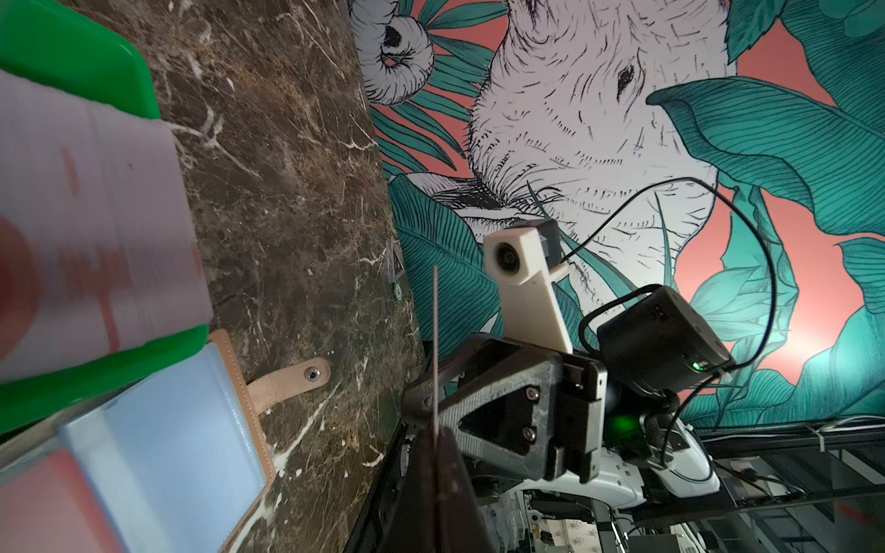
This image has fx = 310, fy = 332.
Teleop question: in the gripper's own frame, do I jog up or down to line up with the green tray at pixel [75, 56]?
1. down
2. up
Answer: 2
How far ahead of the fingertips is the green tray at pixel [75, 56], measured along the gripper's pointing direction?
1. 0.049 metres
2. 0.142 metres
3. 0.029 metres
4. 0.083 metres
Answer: 4
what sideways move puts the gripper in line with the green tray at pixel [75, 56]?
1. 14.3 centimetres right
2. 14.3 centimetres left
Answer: 2
